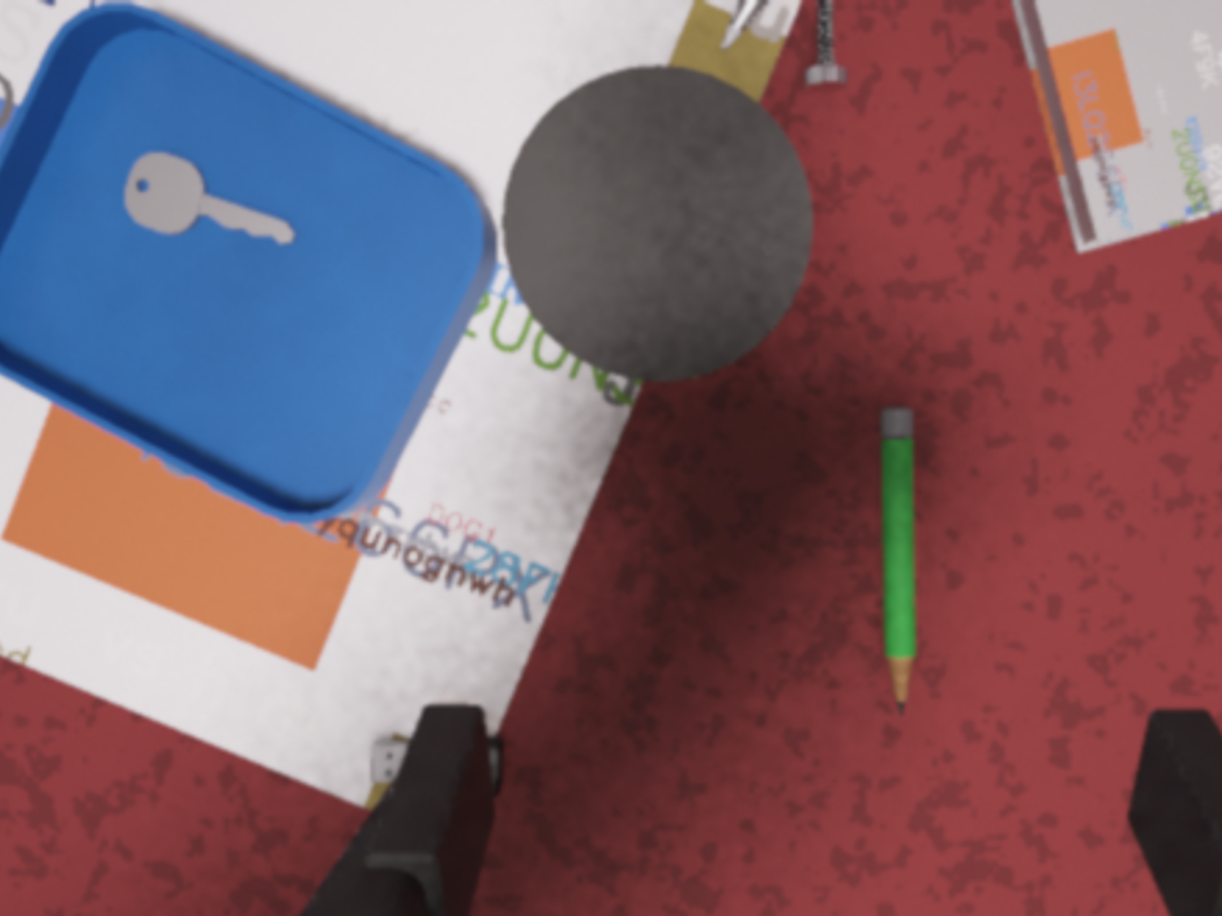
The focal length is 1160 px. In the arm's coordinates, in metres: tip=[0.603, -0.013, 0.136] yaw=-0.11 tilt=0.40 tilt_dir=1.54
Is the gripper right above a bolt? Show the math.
Bolt: pixel (828, 68)
Going straight down, the gripper lands at: (782, 538)
Gap right in the picture ≈ 0.011 m
Gap up in the picture ≈ 0.138 m
Picture right, in the arm's axes = (cos(yaw), sin(yaw)) = (cos(-0.11), sin(-0.11)) = (0.994, -0.110)
Picture up, in the arm's axes = (-sin(yaw), cos(yaw)) = (0.110, 0.994)
Move = gap right × picture right + gap up × picture up = 0.011 × (0.994, -0.110) + 0.138 × (0.110, 0.994) = (0.026, 0.136) m
New position = tip + move = (0.603, -0.013) + (0.026, 0.136) = (0.629, 0.123) m
Length of the move = √(0.026² + 0.136²) = 0.138 m
Lined up (within 0.02 m)? 0.138 ≥ 0.02, so no
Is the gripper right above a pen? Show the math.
Pen: pixel (897, 547)
Going straight down, the gripper lands at: (782, 538)
Gap right in the picture ≈ 0.034 m
Gap up in the picture ≈ -0.001 m
Picture right, in the arm's axes = (cos(yaw), sin(yaw)) = (cos(-0.11), sin(-0.11)) = (0.994, -0.110)
Picture up, in the arm's axes = (-sin(yaw), cos(yaw)) = (0.110, 0.994)
Move = gap right × picture right + gap up × picture up = 0.034 × (0.994, -0.110) + (-0.001) × (0.110, 0.994) = (0.034, -0.005) m
New position = tip + move = (0.603, -0.013) + (0.034, -0.005) = (0.637, -0.018) m
Length of the move = √(0.034² + (-0.005)²) = 0.034 m
Lined up (within 0.02 m)? 0.034 ≥ 0.02, so no
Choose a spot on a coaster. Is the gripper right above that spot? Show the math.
Coaster: pixel (658, 224)
Going straight down, the gripper lands at: (782, 538)
Gap right in the picture ≈ -0.039 m
Gap up in the picture ≈ 0.094 m
Picture right, in the arm's axes = (cos(yaw), sin(yaw)) = (cos(-0.11), sin(-0.11)) = (0.994, -0.110)
Picture up, in the arm's axes = (-sin(yaw), cos(yaw)) = (0.110, 0.994)
Move = gap right × picture right + gap up × picture up = -0.039 × (0.994, -0.110) + 0.094 × (0.110, 0.994) = (-0.028, 0.098) m
New position = tip + move = (0.603, -0.013) + (-0.028, 0.098) = (0.575, 0.085) m
Length of the move = √((-0.028)² + 0.098²) = 0.102 m
Lined up (within 0.02 m)? 0.102 ≥ 0.02, so no
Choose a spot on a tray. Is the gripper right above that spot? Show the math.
Tray: pixel (212, 304)
Going straight down, the gripper lands at: (782, 538)
Gap right in the picture ≈ -0.174 m
Gap up in the picture ≈ 0.069 m
Picture right, in the arm's axes = (cos(yaw), sin(yaw)) = (cos(-0.11), sin(-0.11)) = (0.994, -0.110)
Picture up, in the arm's axes = (-sin(yaw), cos(yaw)) = (0.110, 0.994)
Move = gap right × picture right + gap up × picture up = -0.174 × (0.994, -0.110) + 0.069 × (0.110, 0.994) = (-0.165, 0.088) m
New position = tip + move = (0.603, -0.013) + (-0.165, 0.088) = (0.438, 0.075) m
Length of the move = √((-0.165)² + 0.088²) = 0.187 m
Lined up (within 0.02 m)? 0.187 ≥ 0.02, so no
